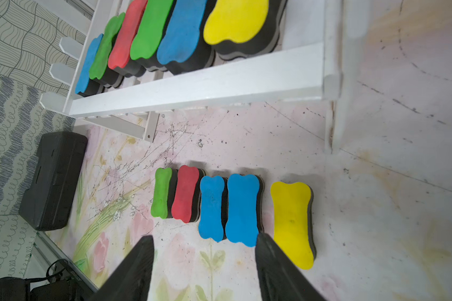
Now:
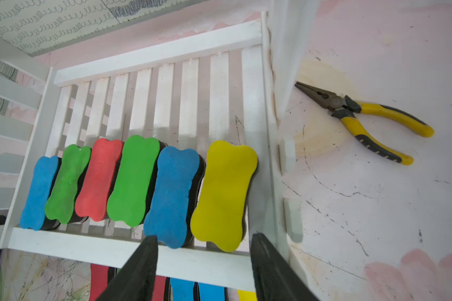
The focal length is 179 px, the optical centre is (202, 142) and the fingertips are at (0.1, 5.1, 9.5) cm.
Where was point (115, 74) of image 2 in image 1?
out of view
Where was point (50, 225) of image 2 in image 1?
[96, 90]
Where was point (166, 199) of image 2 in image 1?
[181, 18]
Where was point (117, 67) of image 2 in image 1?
out of view
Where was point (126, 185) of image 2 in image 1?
[147, 24]
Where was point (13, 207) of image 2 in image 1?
[73, 83]
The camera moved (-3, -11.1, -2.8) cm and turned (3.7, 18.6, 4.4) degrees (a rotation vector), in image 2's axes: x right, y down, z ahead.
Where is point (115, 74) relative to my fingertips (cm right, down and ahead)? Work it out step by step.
Match in image 1: out of view, so can't triangulate
Depth by eye ≈ 22.5 cm
Right of the camera ≈ -10.9 cm
Down from the camera ≈ -7.9 cm
Offset = (right, down, depth) − fingertips = (-10.9, -7.9, 22.5) − (0.1, 5.1, 9.5) = (-11.0, -13.0, 13.0) cm
Would the fingertips close on that exact spot? no
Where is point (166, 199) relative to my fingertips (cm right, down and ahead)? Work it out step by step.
Match in image 1: (181, 18)
Lens distortion: small
Without the rotation = (181, 18) rotated by (-3.7, -18.6, -4.4) degrees = (110, 27)
Parallax in y = 27 − 199 = -172 px
Pixels from centre = 27 − 142 = -115 px
Depth = (focal length × move down − pixels from centre × move ahead) ÷ parallax = (179 × (-11.1) − (-115) × (-2.8)) ÷ (-172) = (-1986.9 − 322) ÷ (-172) = -2308.9 ÷ (-172) = 13.4 cm
Right of the camera ≈ -2.7 cm
Down from the camera ≈ 4.0 cm
Offset = (right, down, depth) − fingertips = (-2.7, 4.0, 13.4) − (0.1, 5.1, 9.5) = (-2.8, -1.1, 3.9) cm
Would the fingertips close on that exact spot? no
